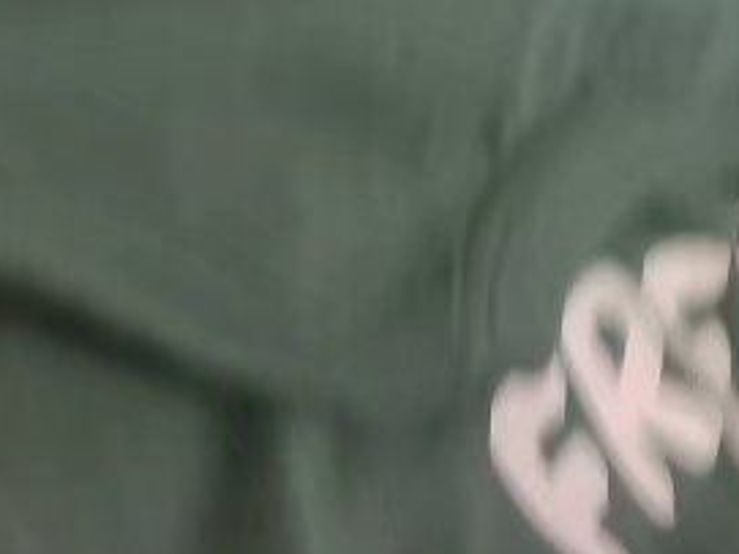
Under 200mm from the camera, pixel [44, 118]?
No.
From pixel [241, 118], how far is pixel [677, 129], in mm? A rough figure will do. Digits only.
182
Depth of pixel [96, 107] from the viewer, in mm? A rough figure will do. Digits only.
270
In this picture, how far from the camera is pixel [241, 118], in mm? A rough figure will do. Digits only.
300
Estimate the camera's range to pixel [677, 129]. (Unit: mm) A rough figure will do. Digits only.
447
Which is the closer of the two, pixel [696, 61] or pixel [505, 80]?
pixel [505, 80]
How far off is pixel [394, 132] from whoever took this picture, in mm? A rough figure will do. Digits only.
336
